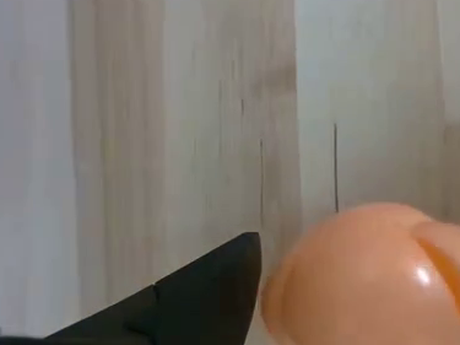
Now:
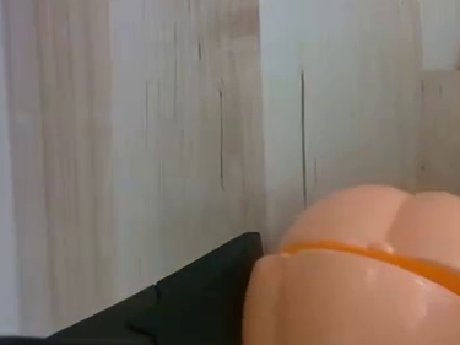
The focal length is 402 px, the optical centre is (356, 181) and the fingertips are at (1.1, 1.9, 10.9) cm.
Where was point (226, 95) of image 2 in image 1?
[266, 143]
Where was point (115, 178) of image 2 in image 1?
[167, 215]
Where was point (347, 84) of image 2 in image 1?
[376, 133]
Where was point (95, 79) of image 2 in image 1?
[149, 129]
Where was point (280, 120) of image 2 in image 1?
[315, 165]
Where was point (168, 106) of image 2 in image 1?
[214, 152]
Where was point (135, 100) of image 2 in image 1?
[185, 147]
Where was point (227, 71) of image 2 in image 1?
[267, 123]
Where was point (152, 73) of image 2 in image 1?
[201, 124]
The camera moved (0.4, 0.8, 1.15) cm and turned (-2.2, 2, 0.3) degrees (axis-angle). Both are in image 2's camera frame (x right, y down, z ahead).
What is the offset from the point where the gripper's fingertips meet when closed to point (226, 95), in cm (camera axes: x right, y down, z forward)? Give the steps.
Match in image 1: (266, 143)
Lens distortion: small
With the camera's turn undone = (266, 143) rotated by (2.2, -2, -0.3) degrees = (250, 127)
Shift in y = 127 - 95 = 32 px
Pixels from centre = 127 - 181 = -54 px
Depth = (focal length · move down - pixels from centre · move ahead) / shift = (402 · 0.8 - (-54) · 1.15) / 32 = (321.6 - (-62.1)) / 32 = 383.7 / 32 = 12.0 cm
Right of the camera = (x - centre x) · depth / focal length = (226 - 356) · 12.0 / 402 = -3.9 cm
Down from the camera = (y - centre y) · depth / focal length = (95 - 181) · 12.0 / 402 = -2.6 cm
Offset = (right, down, depth) - fingertips = (-3.9, -2.6, 12.0) - (1.1, 1.9, 10.9) = (-5.0, -4.5, 1.1) cm
Between the fingers? no
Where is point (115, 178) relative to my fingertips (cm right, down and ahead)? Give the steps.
Match in image 1: (167, 215)
Lens distortion: small
With the camera's turn undone = (167, 215) rotated by (2.2, -2, -0.3) degrees = (150, 201)
Shift in x = 150 - 115 = 35 px
Pixels from centre = 150 - 356 = -206 px
Depth = (focal length · move right - pixels from centre · move ahead) / shift = (402 · 0.4 - (-206) · 1.15) / 35 = (160.8 - (-236.9)) / 35 = 397.7 / 35 = 11.4 cm
Right of the camera = (x - centre x) · depth / focal length = (115 - 356) · 11.4 / 402 = -6.8 cm
Down from the camera = (y - centre y) · depth / focal length = (178 - 181) · 11.4 / 402 = -0.1 cm
Offset = (right, down, depth) - fingertips = (-6.8, -0.1, 11.4) - (1.1, 1.9, 10.9) = (-7.9, -2.0, 0.5) cm
Between the fingers? no
